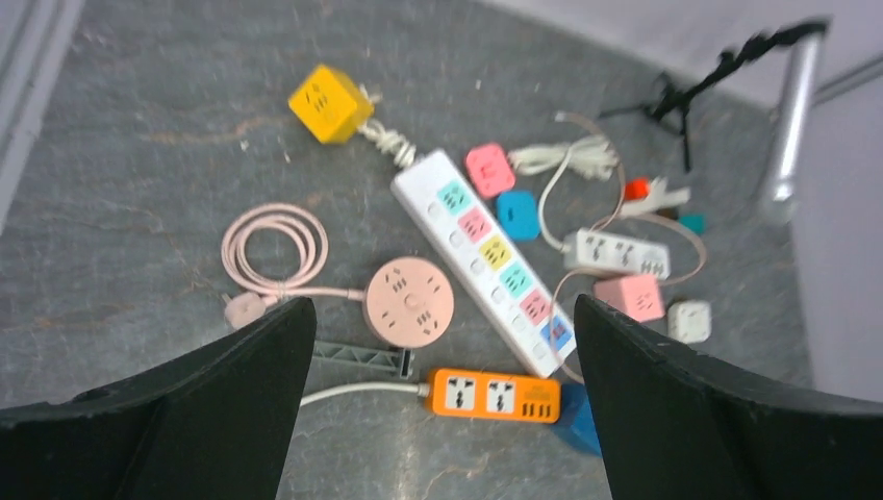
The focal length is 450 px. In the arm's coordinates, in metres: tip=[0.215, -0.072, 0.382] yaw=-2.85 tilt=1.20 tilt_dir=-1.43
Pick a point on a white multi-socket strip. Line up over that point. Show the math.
White multi-socket strip: pixel (433, 192)
Where the gripper would land: (321, 361)
Error right in the picture ≈ 0.112 m
Error up in the picture ≈ 0.197 m
Picture right, in the arm's axes = (cos(yaw), sin(yaw)) = (cos(-2.85), sin(-2.85)) = (-0.958, -0.287)
Picture up, in the arm's axes = (-sin(yaw), cos(yaw)) = (0.287, -0.958)
Move = error right · picture right + error up · picture up = 0.112 · (-0.958, -0.287) + 0.197 · (0.287, -0.958) = (-0.051, -0.221) m
Goal = tip + move = (0.215, -0.072) + (-0.051, -0.221) = (0.164, -0.293) m
Distance to move = √((-0.051)² + (-0.221)²) = 0.227 m
Lined up before moving (within 0.02 m)? 0.227 ≥ 0.02, so no
